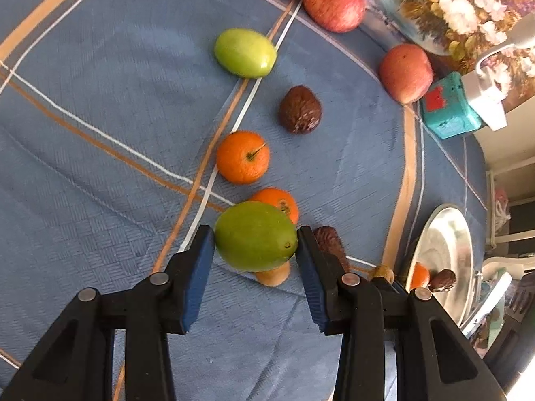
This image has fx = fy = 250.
Q: I'm trying to figure out the layout here. Is the blue checked cloth at (86, 124) on the left or the right of the green fruit at (256, 235) in the photo?
[A] left [B] right
A: [A] left
Q: The green fruit at (256, 235) won't move. To reach it, does the blue checked cloth at (86, 124) go up or down in the image?
[A] down [B] up
A: [A] down
Q: In the robot's view, is the dark fruit at (300, 110) narrower than 60 millimeters?
[A] Yes [B] No
A: [A] Yes
Q: which direction in depth does the green fruit at (256, 235) travel to get to the dark fruit at (300, 110): farther from the camera or closer to it?
[A] farther [B] closer
A: [A] farther
Q: In terms of the image's left and right, which way does the dark fruit at (300, 110) go to reach the blue checked cloth at (86, 124)?
[A] left [B] right
A: [A] left
Q: What vertical direction in the picture is the dark fruit at (300, 110) from the green fruit at (256, 235), up or down?
[A] up [B] down
A: [A] up
